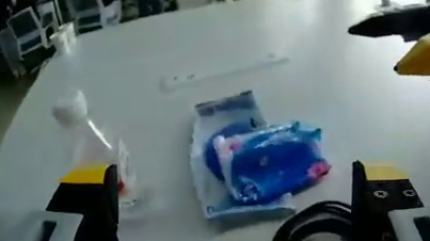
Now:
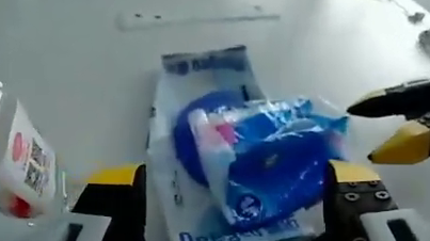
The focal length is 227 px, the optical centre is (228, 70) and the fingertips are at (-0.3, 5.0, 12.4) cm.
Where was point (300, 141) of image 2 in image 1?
[283, 147]
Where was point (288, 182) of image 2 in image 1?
[277, 175]
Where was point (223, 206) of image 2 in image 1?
[232, 190]
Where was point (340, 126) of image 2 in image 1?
[317, 135]
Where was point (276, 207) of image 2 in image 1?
[268, 190]
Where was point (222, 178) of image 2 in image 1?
[230, 173]
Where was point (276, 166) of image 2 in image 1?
[268, 165]
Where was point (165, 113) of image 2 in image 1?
[200, 140]
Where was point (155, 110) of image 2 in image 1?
[193, 139]
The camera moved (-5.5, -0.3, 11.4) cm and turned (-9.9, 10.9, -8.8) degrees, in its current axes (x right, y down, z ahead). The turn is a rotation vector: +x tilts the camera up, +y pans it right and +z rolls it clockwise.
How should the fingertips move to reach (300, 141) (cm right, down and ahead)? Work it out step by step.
In image 1: (283, 147)
Lens distortion: small
Without the rotation = (283, 147) rotated by (9.9, -10.9, 8.8) degrees = (229, 108)
Parallax in x = 229 - 300 = -71 px
Pixels from centre = 229 - 228 = 1 px
Depth = (focal length * move right - pixels from centre * move ahead) / parallax = (227 * (-5.5) - 1 * 11.4) / (-71) = (-1248.5 - 11.4) / (-71) = -1259.9 / (-71) = 17.7 cm
Right of the camera ≈ 6.0 cm
Down from the camera ≈ 6.0 cm
From the fingertips = (right, down, depth) - fingertips = (6.0, 6.0, 17.7) - (-0.3, 5.0, 12.4) = (6.3, 1.0, 5.3) cm
Would closing now pinch that exact spot? no
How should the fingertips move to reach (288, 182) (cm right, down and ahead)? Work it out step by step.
In image 1: (277, 175)
Lens distortion: noticeable, but triangulation still works here
Without the rotation = (277, 175) rotated by (9.9, -10.9, 8.8) degrees = (219, 132)
Parallax in x = 219 - 288 = -69 px
Pixels from centre = 219 - 228 = -9 px
Depth = (focal length * move right - pixels from centre * move ahead) / parallax = (227 * (-5.5) - (-9) * 11.4) / (-69) = (-1248.5 - (-102.6)) / (-69) = -1145.9 / (-69) = 16.6 cm
Right of the camera ≈ 5.0 cm
Down from the camera ≈ 9.3 cm
From the fingertips = (right, down, depth) - fingertips = (5.0, 9.3, 16.6) - (-0.3, 5.0, 12.4) = (5.3, 4.3, 4.2) cm
Would closing now pinch that exact spot? no
